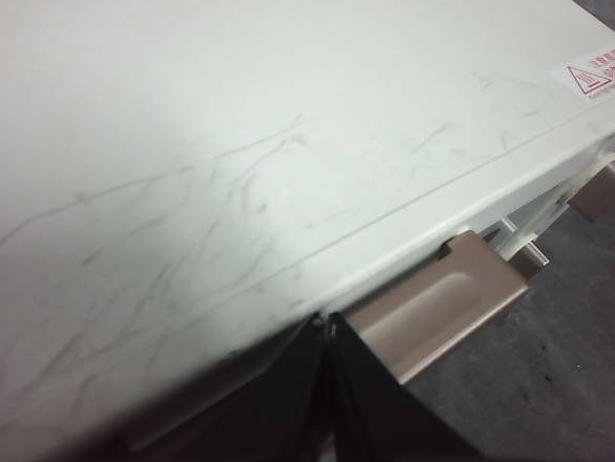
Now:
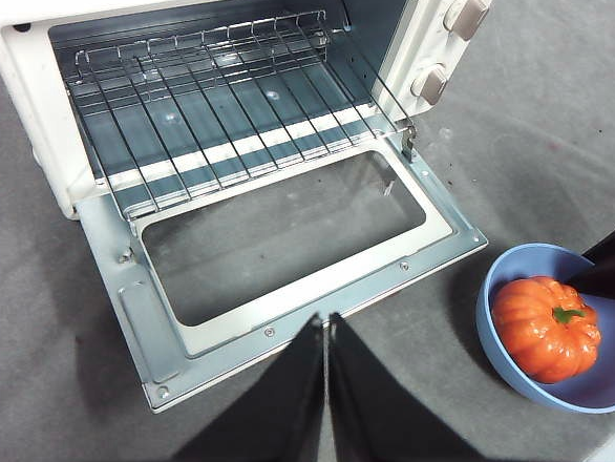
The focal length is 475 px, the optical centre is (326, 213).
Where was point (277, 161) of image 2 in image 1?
hidden
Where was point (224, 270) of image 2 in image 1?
out of view
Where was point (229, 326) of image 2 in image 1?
out of view
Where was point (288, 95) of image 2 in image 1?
hidden
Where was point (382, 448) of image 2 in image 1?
on the gripper
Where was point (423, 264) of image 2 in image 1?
out of view
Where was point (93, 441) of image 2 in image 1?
out of view
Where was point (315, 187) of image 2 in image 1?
hidden
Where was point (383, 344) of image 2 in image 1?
out of view
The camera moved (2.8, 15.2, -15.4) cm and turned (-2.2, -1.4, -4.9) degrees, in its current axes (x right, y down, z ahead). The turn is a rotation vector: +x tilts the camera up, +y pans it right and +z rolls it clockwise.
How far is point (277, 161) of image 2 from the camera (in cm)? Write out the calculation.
Match in image 1: hidden, so can't triangulate
Depth by eye ≈ 40.5 cm
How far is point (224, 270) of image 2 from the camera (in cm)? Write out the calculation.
Match in image 1: out of view, so can't triangulate
Depth by eye ≈ 39.2 cm
